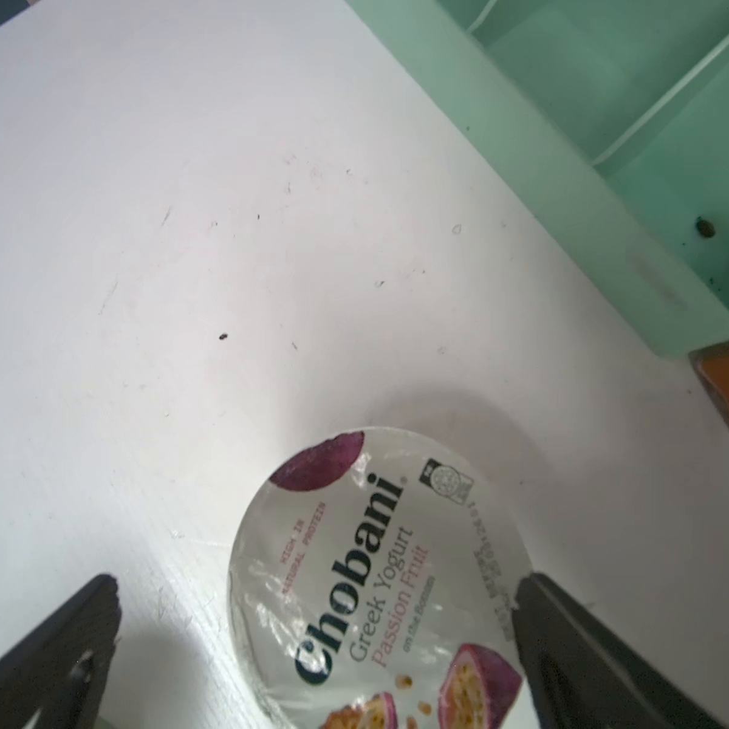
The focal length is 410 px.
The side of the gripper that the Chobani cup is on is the right.
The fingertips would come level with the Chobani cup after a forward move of 29 mm.
